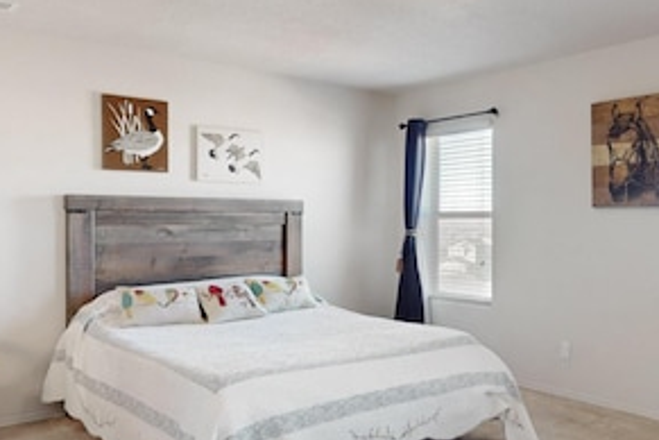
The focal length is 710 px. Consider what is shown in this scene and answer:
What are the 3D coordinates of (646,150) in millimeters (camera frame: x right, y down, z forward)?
(1963, -427, 4289)

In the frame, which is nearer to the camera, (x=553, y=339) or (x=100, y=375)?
(x=100, y=375)

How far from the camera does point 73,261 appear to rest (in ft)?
14.8

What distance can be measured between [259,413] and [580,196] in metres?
2.84

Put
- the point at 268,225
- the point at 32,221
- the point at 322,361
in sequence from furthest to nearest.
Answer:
the point at 268,225, the point at 32,221, the point at 322,361

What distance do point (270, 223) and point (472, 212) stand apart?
1.57 m

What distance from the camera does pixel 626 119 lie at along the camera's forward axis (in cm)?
440

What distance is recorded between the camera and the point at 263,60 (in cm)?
504

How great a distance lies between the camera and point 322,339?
3.85 m

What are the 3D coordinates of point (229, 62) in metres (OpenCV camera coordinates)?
(-0.70, -1.12, 5.14)

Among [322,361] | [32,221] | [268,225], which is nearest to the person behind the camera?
[322,361]

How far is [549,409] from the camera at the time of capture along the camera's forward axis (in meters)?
4.50

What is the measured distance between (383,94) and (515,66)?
1.36 meters

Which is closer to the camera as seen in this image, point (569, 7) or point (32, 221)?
point (569, 7)

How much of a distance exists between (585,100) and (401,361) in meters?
2.32

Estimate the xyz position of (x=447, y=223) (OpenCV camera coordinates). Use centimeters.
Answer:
(97, 3, 577)

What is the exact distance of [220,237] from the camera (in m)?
5.15

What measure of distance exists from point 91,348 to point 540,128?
3.25 m

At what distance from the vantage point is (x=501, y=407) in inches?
146

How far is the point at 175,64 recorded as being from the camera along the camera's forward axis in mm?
4997

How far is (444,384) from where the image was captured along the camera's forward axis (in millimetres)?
3517

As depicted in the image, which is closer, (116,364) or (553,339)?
(116,364)

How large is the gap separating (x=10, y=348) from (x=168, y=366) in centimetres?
159
